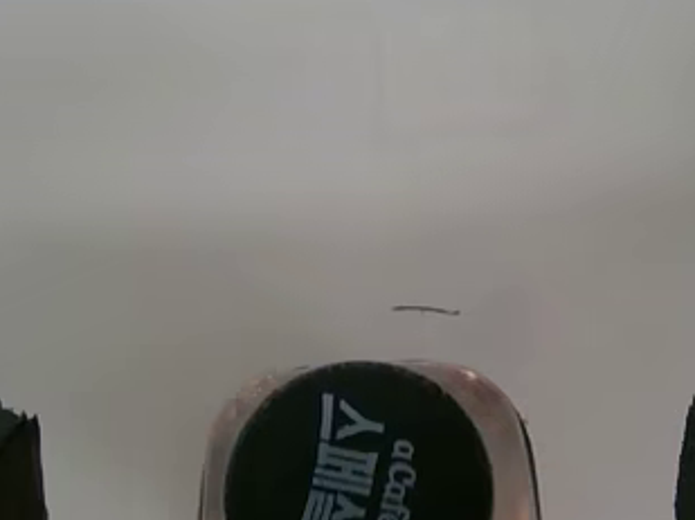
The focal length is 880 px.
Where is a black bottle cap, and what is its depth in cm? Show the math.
Pixel: (358, 478)
Edge pixels: (226, 496), (491, 496)
Size in pixels = 491 − 226 = 265 px
True size ≈ 3.7 cm
Depth = focal length × true size / size in pixels = 880 × 3.7 / 265 = 12.3 cm
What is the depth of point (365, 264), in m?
0.310
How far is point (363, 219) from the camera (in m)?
0.315
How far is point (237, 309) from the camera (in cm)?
30.4
